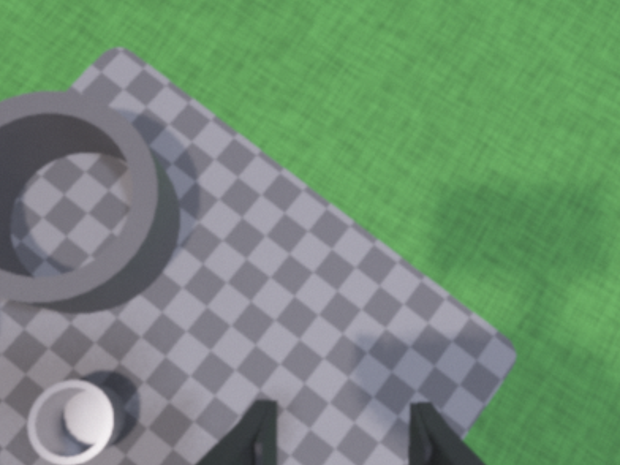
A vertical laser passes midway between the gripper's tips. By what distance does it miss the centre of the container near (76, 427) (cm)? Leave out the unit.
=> 12
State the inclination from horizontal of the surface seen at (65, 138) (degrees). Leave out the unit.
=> 90
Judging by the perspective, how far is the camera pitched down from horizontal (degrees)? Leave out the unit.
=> 76
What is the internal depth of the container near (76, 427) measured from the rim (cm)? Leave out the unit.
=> 2
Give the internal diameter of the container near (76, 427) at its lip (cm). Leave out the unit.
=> 3
